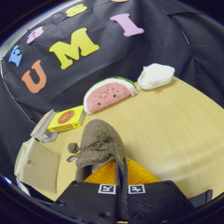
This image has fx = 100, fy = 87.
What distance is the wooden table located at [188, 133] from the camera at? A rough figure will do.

Roughly 228 millimeters from the viewpoint.

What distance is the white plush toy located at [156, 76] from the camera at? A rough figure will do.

Roughly 414 millimeters from the viewpoint.

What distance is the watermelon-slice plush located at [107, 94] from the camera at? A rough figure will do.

Roughly 510 millimeters from the viewpoint.

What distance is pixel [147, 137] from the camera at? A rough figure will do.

Roughly 293 millimeters from the viewpoint.

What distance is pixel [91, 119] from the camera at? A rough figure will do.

Roughly 542 millimeters from the viewpoint.

